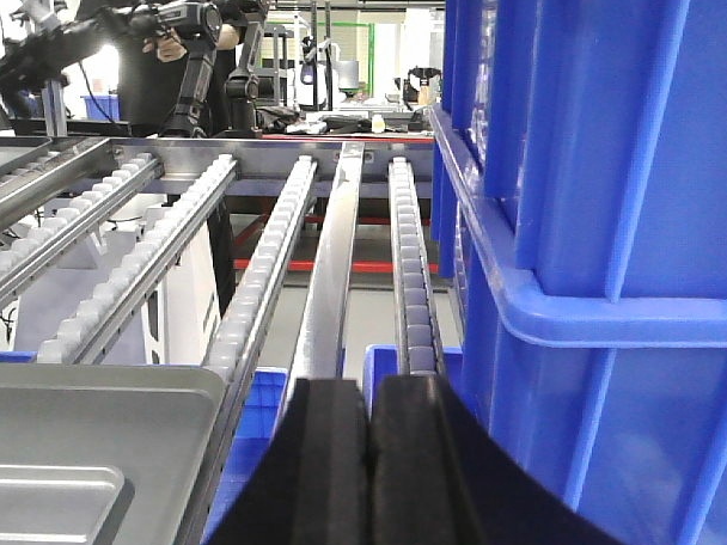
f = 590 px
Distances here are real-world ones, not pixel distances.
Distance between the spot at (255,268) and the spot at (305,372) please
Around 25.0 centimetres.
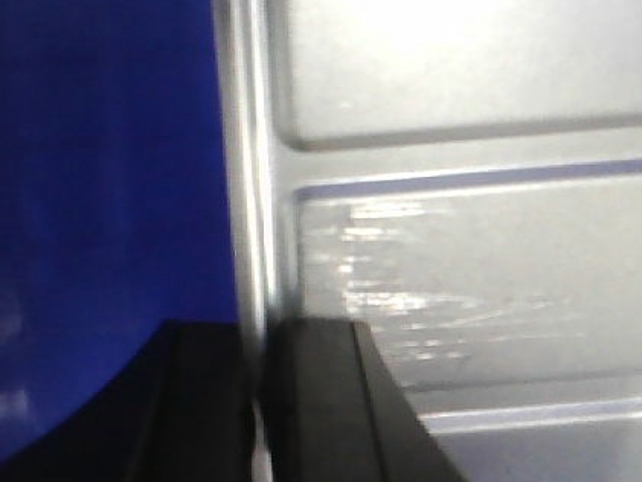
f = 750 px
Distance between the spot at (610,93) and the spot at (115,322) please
Around 18.1 centimetres.
